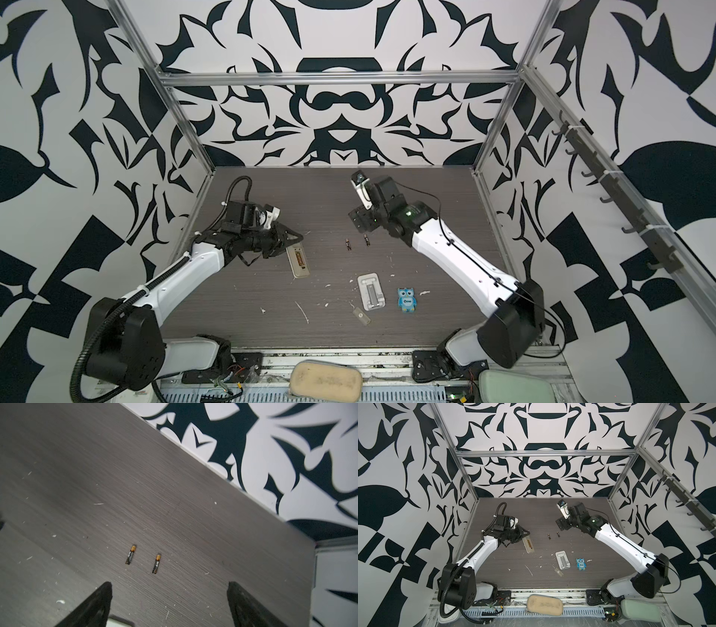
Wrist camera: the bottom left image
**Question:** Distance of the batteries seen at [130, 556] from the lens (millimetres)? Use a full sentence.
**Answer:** The camera sees the batteries seen at [130, 556] at a depth of 306 mm.

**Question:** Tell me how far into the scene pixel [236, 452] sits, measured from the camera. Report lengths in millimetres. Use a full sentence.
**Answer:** As far as I can tell, pixel [236, 452] is 418 mm from the camera.

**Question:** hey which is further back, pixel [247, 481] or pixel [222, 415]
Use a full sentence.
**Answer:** When pixel [247, 481] and pixel [222, 415] are compared by camera distance, the farther is pixel [247, 481].

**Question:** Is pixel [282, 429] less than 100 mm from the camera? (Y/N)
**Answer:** N

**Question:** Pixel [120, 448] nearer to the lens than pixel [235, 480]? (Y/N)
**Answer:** Y

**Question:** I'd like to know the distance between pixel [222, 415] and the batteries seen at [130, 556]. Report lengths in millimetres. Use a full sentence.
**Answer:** The distance from pixel [222, 415] to the batteries seen at [130, 556] is 450 mm.

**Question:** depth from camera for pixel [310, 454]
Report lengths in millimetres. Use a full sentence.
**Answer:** The photo places pixel [310, 454] at a depth of 328 mm.

